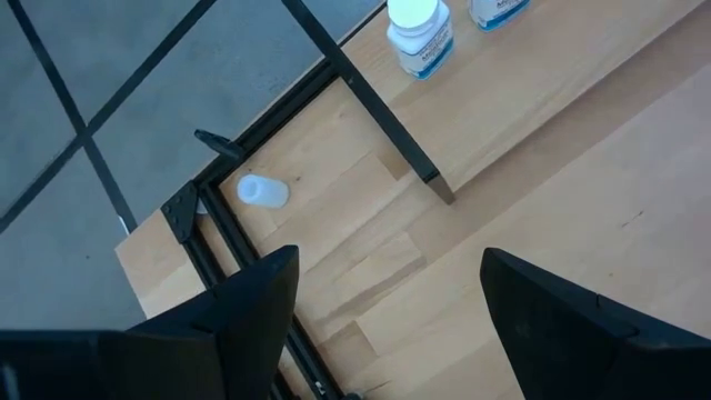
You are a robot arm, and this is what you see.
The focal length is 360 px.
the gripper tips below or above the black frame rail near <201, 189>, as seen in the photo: below
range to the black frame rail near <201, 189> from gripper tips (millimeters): 412
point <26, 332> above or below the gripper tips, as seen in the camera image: below
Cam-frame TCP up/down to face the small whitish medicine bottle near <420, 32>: up
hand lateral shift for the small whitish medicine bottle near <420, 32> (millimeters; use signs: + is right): +38
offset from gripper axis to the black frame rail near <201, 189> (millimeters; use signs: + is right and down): -213, +85
